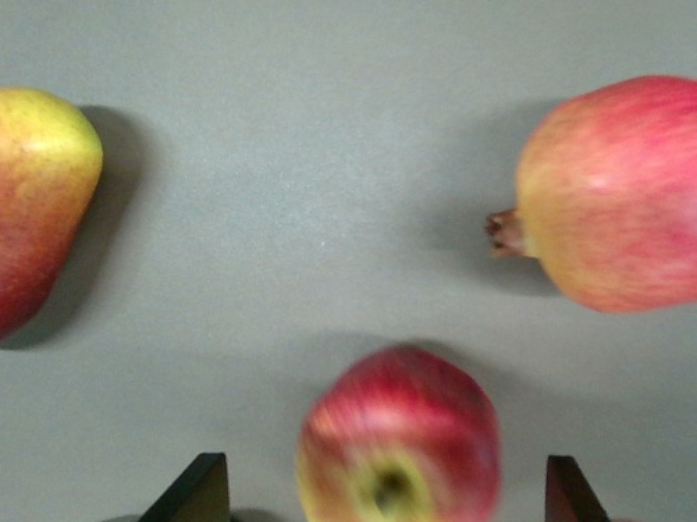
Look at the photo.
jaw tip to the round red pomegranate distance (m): 0.112
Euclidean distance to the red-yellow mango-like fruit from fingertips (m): 0.159
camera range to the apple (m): 0.163
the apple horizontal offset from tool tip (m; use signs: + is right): 0.004
